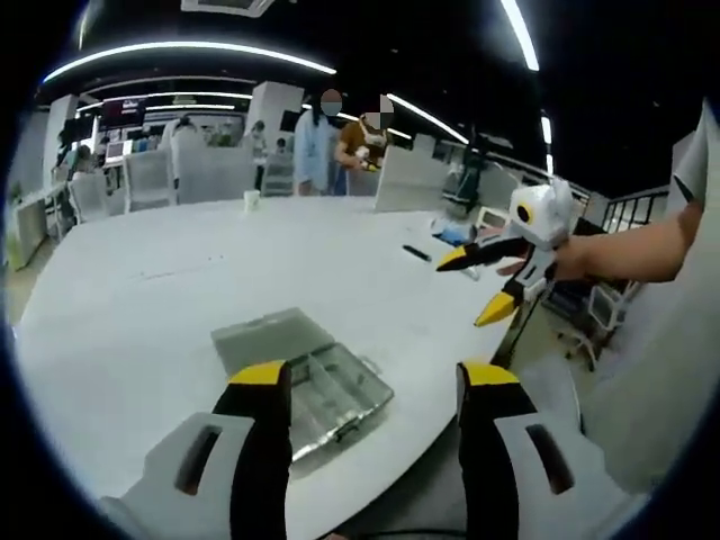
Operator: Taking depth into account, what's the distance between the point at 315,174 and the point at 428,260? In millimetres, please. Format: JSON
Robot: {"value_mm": 1192}
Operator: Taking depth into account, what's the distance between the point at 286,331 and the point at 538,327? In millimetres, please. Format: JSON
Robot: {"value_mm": 2692}
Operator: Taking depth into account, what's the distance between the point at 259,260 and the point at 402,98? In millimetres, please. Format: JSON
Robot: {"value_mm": 5114}
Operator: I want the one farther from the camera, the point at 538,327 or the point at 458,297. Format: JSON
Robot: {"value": "point at 538,327"}
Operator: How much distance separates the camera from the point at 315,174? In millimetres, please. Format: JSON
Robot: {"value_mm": 1625}
